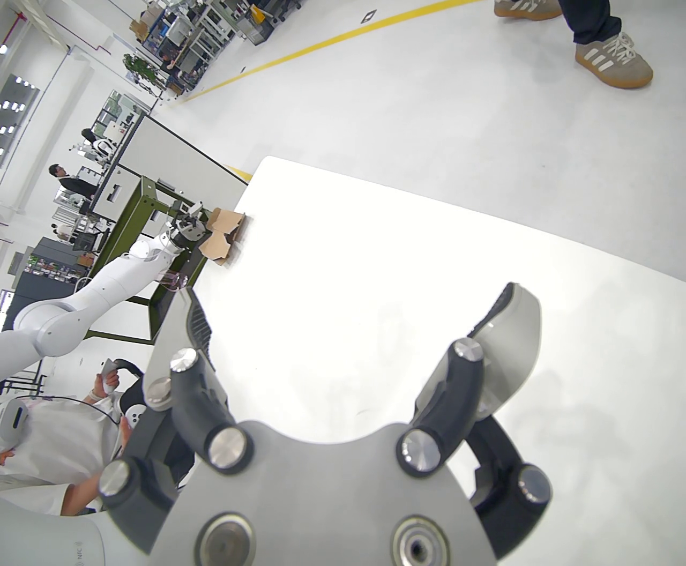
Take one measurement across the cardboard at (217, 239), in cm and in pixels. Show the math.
Actual span ≈ 14.4 cm
Endpoints: (210, 259), (229, 210)
Span in the image = √((229 − 210)² + (259 − 210)²) = 53 px
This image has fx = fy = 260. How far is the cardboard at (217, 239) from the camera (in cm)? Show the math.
Depth = focal length × actual span ÷ span in the image = 260 × 14.4 ÷ 53 = 70.6 cm
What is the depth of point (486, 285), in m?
0.286
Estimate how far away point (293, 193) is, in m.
0.586
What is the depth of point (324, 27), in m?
2.450
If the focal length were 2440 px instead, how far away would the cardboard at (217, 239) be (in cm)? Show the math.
Depth = focal length × actual span ÷ span in the image = 2440 × 14.4 ÷ 53 = 662.9 cm
